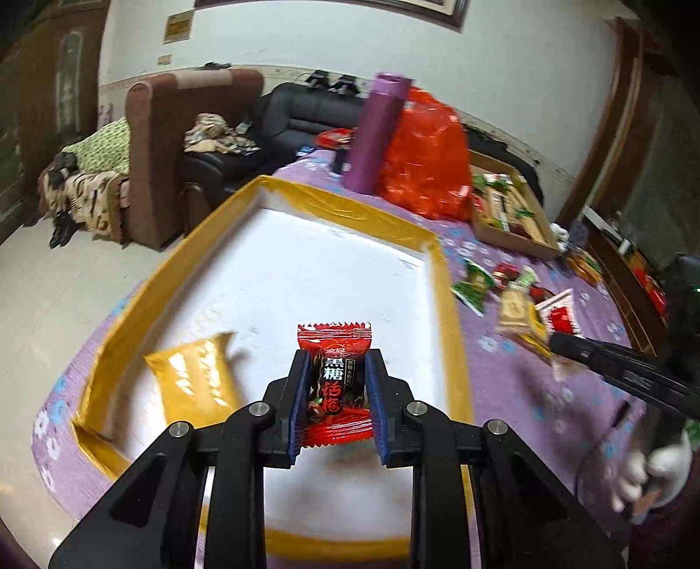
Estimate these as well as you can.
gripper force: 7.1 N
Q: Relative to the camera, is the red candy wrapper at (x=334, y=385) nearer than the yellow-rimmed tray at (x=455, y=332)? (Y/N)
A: Y
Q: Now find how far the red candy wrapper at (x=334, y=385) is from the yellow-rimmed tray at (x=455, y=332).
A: 13.8 cm
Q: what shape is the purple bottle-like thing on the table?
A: it's a tall cylinder.
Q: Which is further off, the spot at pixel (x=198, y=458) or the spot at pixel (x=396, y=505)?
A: the spot at pixel (x=396, y=505)
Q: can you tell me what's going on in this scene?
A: a gripper is holding a small red snack packet over a white tray with yellow edges, which already has a yellow packet in it. the tray sits on a purple flowery tablecloth with more snacks, a bright red bag and a cardboard box nearby. there's a dark sofa and a brown armchair in the background.
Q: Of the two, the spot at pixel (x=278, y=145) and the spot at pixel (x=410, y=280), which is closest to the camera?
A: the spot at pixel (x=410, y=280)
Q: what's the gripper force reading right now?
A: 7.1 N
